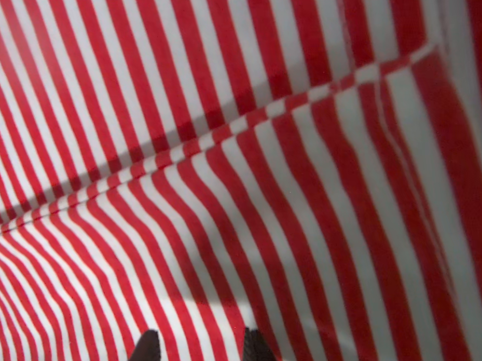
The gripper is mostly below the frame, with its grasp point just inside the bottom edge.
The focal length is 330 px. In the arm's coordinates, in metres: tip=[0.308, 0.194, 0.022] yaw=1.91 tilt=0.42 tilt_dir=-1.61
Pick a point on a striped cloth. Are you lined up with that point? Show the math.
Striped cloth: pixel (59, 137)
Spot straight below the gripper: (211, 312)
Gap right in the image ≈ -0.053 m
Gap up in the image ≈ 0.052 m
Image right, in the arm's axes = (cos(yaw), sin(yaw)) = (cos(1.91), sin(1.91)) = (-0.333, 0.943)
Image up, in the arm's axes = (-sin(yaw), cos(yaw)) = (-0.943, -0.333)
Move = gap right × image right + gap up × image up = -0.053 × (-0.333, 0.943) + 0.052 × (-0.943, -0.333) = (-0.031, -0.067) m
Target = tip + move = (0.308, 0.194) + (-0.031, -0.067) = (0.277, 0.127) m
Distance to move = √((-0.031)² + (-0.067)²) = 0.074 m
Lined up (within 0.02 m)? 0.074 ≥ 0.02, so no
